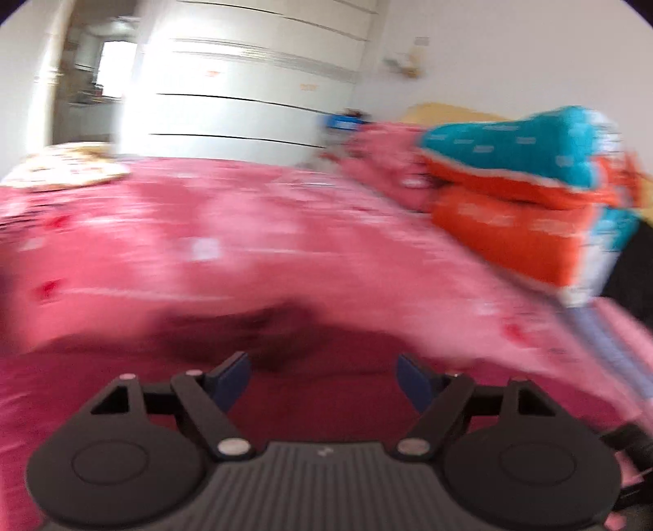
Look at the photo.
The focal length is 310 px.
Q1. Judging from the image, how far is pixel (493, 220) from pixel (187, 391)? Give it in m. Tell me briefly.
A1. 0.777 m

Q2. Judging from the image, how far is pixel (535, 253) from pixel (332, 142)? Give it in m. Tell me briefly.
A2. 1.833 m

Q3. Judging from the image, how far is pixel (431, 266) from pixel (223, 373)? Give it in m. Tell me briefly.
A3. 0.592 m

